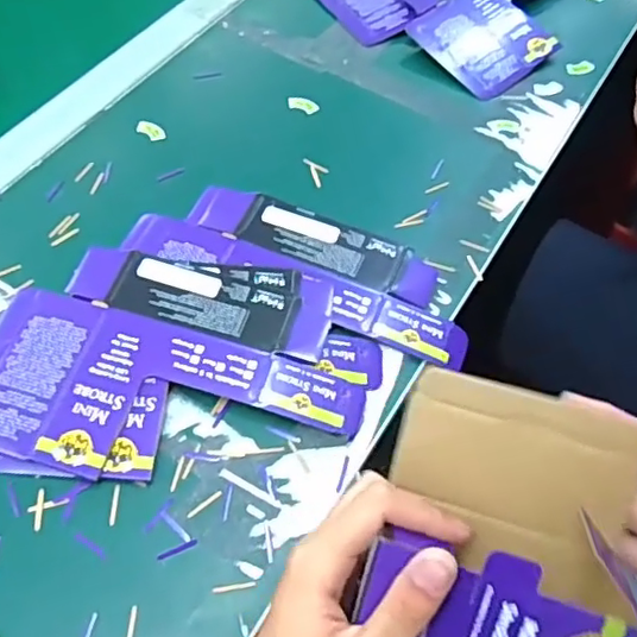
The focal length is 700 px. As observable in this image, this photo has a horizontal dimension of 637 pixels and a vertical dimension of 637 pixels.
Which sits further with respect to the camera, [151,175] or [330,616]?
[151,175]

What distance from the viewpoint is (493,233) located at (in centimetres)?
46.8

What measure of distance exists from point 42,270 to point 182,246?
8.8 centimetres

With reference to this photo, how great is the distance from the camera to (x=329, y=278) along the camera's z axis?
43.0 centimetres

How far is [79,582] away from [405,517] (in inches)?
6.50

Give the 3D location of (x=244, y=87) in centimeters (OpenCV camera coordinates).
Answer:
(-5.8, -18.0, 53.0)

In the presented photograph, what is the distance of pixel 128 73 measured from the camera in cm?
53.1

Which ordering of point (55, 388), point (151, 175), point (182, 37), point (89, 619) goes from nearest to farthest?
1. point (89, 619)
2. point (55, 388)
3. point (151, 175)
4. point (182, 37)

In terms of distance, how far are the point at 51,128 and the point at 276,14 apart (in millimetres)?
217

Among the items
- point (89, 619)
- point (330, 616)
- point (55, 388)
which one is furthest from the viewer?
point (55, 388)

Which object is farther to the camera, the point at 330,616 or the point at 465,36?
the point at 465,36

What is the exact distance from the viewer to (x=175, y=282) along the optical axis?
413 mm

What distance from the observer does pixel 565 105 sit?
0.537 meters

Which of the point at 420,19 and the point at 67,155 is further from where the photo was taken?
the point at 420,19

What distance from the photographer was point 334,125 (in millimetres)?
514

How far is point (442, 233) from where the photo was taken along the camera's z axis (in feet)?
1.526

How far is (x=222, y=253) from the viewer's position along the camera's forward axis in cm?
43.6

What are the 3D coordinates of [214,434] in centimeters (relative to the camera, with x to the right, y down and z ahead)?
(-5.7, 6.2, 38.1)

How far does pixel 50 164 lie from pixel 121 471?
0.236 metres

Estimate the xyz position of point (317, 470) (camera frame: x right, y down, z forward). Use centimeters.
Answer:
(-0.1, 8.0, 37.5)

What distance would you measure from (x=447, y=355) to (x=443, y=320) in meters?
0.025

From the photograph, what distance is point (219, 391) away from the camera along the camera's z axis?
38.4 centimetres

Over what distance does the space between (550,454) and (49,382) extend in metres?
0.258
